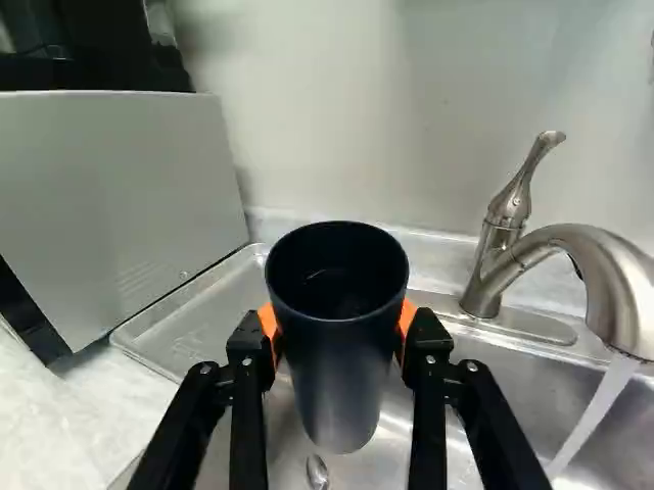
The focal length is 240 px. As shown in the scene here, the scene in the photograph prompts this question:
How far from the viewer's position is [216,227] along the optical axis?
0.478 m

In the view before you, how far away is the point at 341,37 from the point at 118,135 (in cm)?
35.2

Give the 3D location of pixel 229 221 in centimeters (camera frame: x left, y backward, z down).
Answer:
(22.1, -50.7, -6.7)

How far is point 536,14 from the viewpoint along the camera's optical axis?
11.52 inches

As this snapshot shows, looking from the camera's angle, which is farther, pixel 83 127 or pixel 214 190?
pixel 214 190

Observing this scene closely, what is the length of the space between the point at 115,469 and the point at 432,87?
0.596 meters

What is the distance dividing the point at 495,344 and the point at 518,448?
1.026 ft

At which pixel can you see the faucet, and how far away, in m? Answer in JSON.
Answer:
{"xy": [603, 271], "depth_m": 0.154}

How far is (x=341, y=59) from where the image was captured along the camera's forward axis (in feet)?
1.303

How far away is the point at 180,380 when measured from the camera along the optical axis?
0.298m

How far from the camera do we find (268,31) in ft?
1.372

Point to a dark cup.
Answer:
(342, 362)

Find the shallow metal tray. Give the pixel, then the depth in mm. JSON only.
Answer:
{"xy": [189, 319], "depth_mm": 401}

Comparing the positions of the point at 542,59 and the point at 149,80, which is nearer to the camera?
the point at 542,59

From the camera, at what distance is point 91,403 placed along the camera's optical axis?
278mm

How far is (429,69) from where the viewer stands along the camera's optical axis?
0.360 metres

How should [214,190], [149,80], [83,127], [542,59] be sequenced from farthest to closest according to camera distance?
[214,190] → [149,80] → [542,59] → [83,127]

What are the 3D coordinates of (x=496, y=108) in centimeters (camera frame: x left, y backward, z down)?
(-23.2, -35.2, -21.0)

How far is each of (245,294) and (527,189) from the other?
46.0cm

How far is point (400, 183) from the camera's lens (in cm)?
45.0
